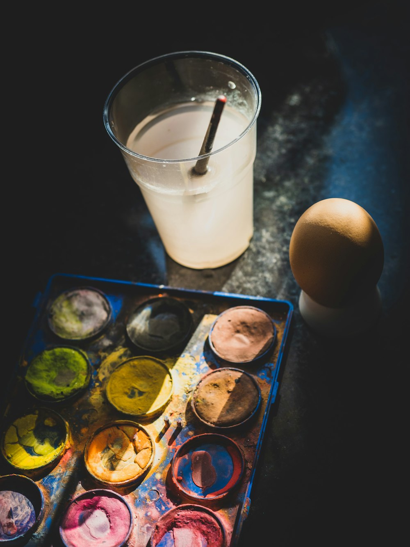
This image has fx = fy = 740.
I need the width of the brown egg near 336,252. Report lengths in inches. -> 1.9
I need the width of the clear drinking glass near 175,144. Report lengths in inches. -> 2.5
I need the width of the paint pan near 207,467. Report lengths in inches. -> 1.2
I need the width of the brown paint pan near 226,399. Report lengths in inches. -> 1.3
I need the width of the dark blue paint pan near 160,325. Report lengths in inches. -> 1.3
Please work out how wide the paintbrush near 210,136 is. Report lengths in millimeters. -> 4
